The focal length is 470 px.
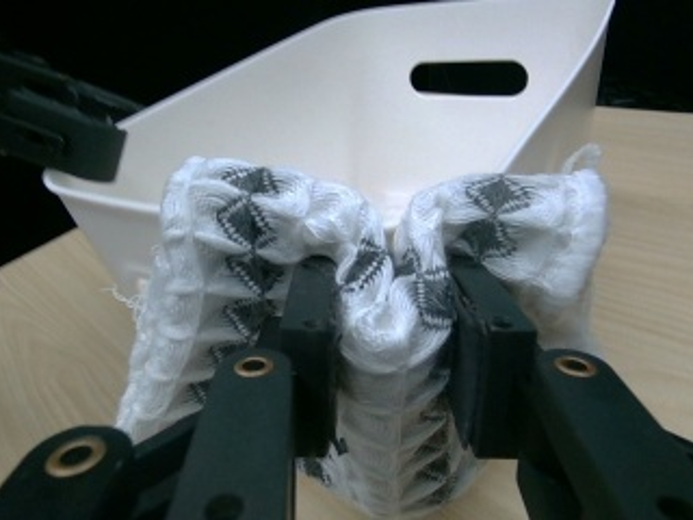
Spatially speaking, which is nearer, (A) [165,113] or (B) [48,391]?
(A) [165,113]

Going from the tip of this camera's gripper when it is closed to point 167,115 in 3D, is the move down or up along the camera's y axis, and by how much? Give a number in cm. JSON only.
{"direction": "up", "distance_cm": 7.9}

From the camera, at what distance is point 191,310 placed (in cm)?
9.4

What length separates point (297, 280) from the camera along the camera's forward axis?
8.4 centimetres

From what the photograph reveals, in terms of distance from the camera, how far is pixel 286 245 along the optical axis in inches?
3.56

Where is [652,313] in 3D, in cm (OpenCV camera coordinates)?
(16.7, 2.9, 25.7)

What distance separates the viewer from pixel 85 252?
427 millimetres

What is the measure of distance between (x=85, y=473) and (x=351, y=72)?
329 millimetres

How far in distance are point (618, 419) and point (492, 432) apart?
22 millimetres

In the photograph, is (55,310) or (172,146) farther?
(55,310)

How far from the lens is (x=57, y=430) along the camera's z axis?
26.3 cm

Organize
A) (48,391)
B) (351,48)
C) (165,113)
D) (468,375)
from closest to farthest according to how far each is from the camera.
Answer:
(468,375) < (165,113) < (48,391) < (351,48)

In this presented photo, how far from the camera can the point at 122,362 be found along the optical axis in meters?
0.299

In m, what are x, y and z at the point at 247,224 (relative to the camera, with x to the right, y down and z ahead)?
(-0.019, -0.007, 0.089)

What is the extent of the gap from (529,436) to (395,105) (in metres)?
0.315

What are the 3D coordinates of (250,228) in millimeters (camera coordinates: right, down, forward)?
(-18, -6, 89)

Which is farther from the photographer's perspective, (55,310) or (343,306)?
(55,310)

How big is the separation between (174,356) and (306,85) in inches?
9.92

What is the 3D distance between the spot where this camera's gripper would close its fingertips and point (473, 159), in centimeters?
26.8

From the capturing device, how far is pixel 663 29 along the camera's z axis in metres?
1.702

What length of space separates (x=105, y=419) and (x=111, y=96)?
0.175 meters

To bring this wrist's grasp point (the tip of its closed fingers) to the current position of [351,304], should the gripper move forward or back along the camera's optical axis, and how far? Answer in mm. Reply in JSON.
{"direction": "back", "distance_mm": 31}

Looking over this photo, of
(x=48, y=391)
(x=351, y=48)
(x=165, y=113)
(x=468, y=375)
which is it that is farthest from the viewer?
(x=351, y=48)

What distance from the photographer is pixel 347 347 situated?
7.9cm

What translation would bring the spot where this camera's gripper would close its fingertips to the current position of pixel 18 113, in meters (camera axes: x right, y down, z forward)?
(-0.126, -0.059, 0.054)

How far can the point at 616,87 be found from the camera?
187.4 cm

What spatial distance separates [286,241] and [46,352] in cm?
31.0
